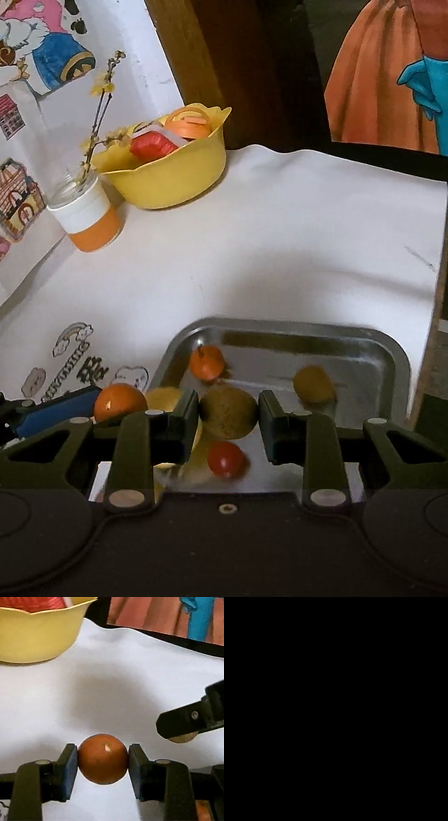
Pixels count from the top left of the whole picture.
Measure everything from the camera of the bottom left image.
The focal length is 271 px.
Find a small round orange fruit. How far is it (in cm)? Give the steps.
Position in the image: (103, 764)
Endpoints: (102, 733), (104, 785)
Size in the image = √((104 - 102)² + (785 - 733)²) = 52 px
True size ≈ 3.1 cm
Distance from the camera = focal length · true size / size in the image = 271 · 3.1 / 52 = 16.2 cm
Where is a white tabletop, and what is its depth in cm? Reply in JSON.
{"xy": [34, 710], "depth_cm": 30.0}
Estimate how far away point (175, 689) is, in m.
0.381
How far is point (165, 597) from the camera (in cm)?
70.9
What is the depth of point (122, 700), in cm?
34.2
